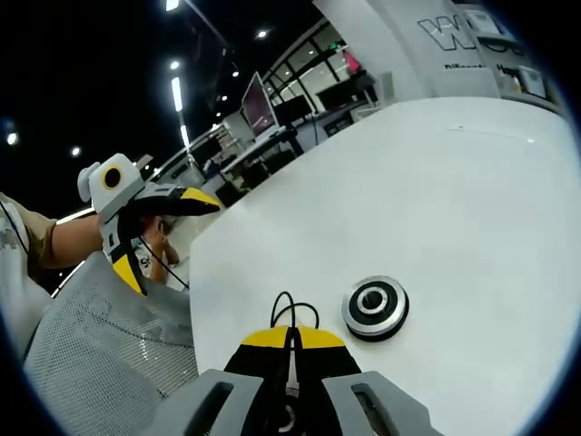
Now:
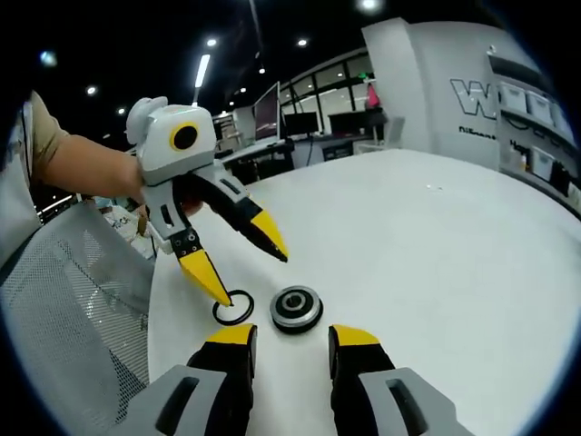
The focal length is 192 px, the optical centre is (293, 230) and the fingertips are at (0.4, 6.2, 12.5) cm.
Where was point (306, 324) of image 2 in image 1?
[393, 328]
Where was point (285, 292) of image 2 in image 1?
[357, 288]
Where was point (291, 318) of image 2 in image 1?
[375, 324]
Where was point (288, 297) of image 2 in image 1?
[363, 295]
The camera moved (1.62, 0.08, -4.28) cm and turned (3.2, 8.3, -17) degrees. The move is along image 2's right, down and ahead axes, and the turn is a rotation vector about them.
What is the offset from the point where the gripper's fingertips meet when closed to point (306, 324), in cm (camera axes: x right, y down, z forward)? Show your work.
Match in image 1: (393, 328)
Lens distortion: too large to triangulate
Depth by eye ≈ 13.5 cm
Right of the camera ≈ 1.0 cm
Down from the camera ≈ 7.3 cm
Offset = (right, down, depth) - fingertips = (1.0, 7.3, 13.5) - (0.4, 6.2, 12.5) = (0.6, 1.1, 1.0) cm
Would the fingertips close on that exact spot? maybe
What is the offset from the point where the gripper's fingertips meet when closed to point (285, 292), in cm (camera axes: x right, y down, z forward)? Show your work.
Match in image 1: (357, 288)
Lens distortion: too large to triangulate
Depth by eye ≈ 16.2 cm
Right of the camera ≈ -0.7 cm
Down from the camera ≈ 5.4 cm
Offset = (right, down, depth) - fingertips = (-0.7, 5.4, 16.2) - (0.4, 6.2, 12.5) = (-1.1, -0.8, 3.7) cm
Would the fingertips close on that exact spot? no
